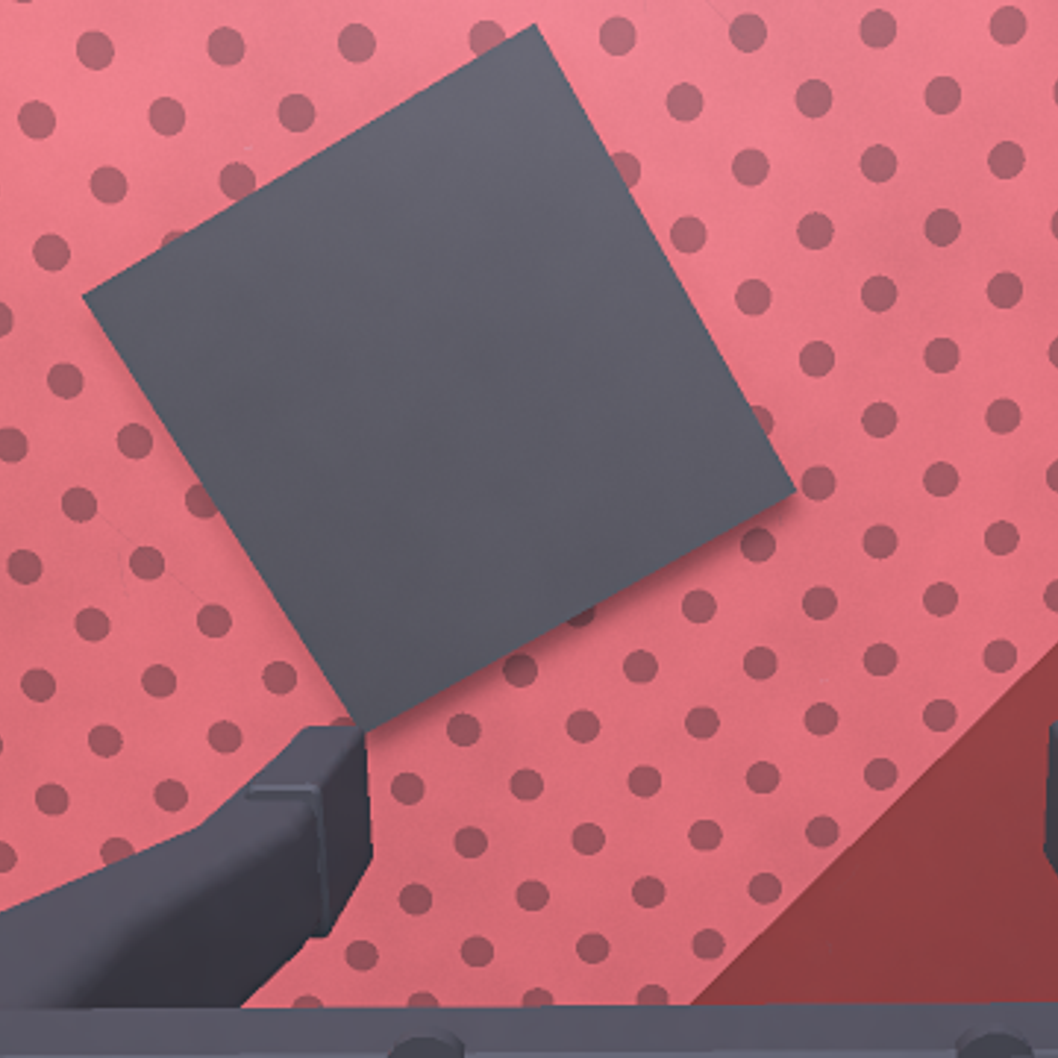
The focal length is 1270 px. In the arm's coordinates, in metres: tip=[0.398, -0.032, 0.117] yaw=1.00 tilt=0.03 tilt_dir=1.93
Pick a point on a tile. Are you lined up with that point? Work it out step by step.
Tile: at (445, 383)
Where the gripper would land: (694, 573)
Error right in the image ≈ -0.050 m
Error up in the image ≈ 0.041 m
Image right, in the arm's axes = (cos(yaw), sin(yaw)) = (cos(1.00), sin(1.00)) = (0.540, 0.841)
Image up, in the arm's axes = (-sin(yaw), cos(yaw)) = (-0.841, 0.540)
Move = error right × image right + error up × image up = -0.050 × (0.540, 0.841) + 0.041 × (-0.841, 0.540) = (-0.061, -0.020) m
Target = tip + move = (0.398, -0.032) + (-0.061, -0.020) = (0.337, -0.052) m
Length of the move = √((-0.061)² + (-0.020)²) = 0.064 m
Lined up (within 0.02 m)? 0.064 ≥ 0.02, so no
